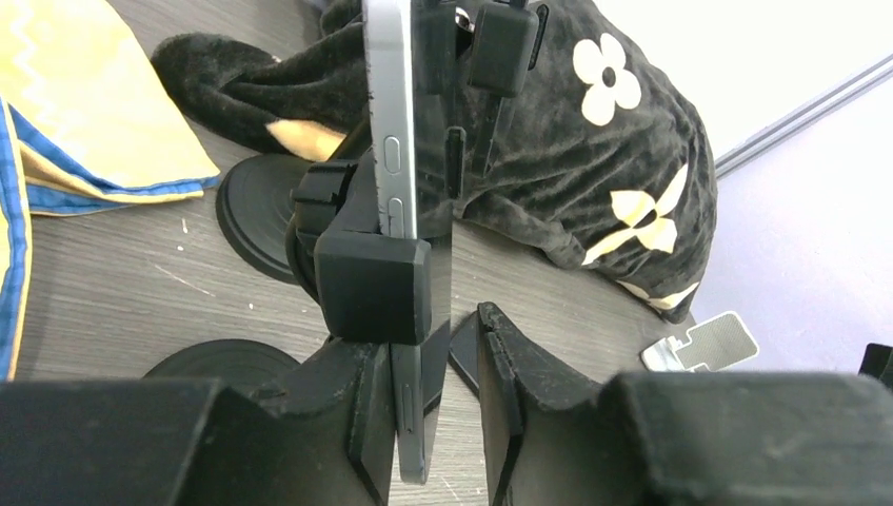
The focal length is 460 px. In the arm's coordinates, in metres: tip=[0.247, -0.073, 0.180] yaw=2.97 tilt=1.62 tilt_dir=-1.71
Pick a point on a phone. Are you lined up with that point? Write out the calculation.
Phone: at (411, 25)
Where the gripper would land if lowered vertically: (242, 457)
Gap right in the picture ~ -0.061 m (measured parallel to the ground, though from here the point appears right of the landing spot)
Gap up in the picture ~ -0.012 m (measured parallel to the ground, though from here the point appears above the landing spot)
Picture right, in the arm's axes = (cos(yaw), sin(yaw)) = (cos(2.97), sin(2.97)) = (-0.985, 0.171)
Picture up, in the arm's axes = (-sin(yaw), cos(yaw)) = (-0.171, -0.985)
Move = gap right * picture right + gap up * picture up = -0.061 * (-0.985, 0.171) + (-0.012) * (-0.171, -0.985) = (0.062, 0.001) m
New position = tip + move = (0.247, -0.073) + (0.062, 0.001) = (0.309, -0.072) m
Length of the move = sqrt(0.062**2 + 0.001**2) = 0.062 m
Lined up (within 0.02 m)? 0.062 >= 0.02, so no
